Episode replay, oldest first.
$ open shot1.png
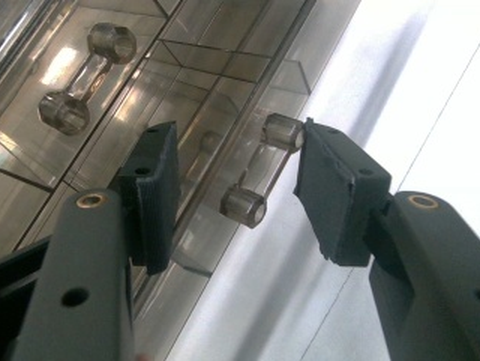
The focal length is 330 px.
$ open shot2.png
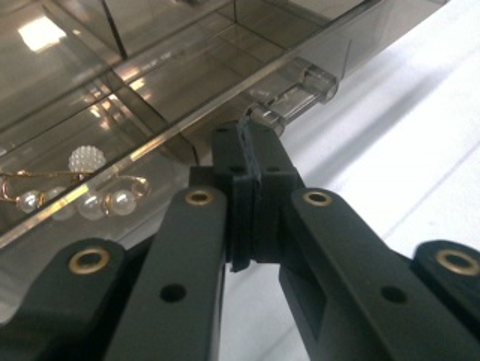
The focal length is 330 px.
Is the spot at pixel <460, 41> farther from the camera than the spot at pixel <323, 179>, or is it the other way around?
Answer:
the spot at pixel <460, 41>
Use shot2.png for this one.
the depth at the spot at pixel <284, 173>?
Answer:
3.4 inches
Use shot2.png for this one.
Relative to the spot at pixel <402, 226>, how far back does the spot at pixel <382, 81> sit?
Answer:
1.8 inches
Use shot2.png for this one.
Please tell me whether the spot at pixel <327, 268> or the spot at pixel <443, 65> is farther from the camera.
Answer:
the spot at pixel <443, 65>
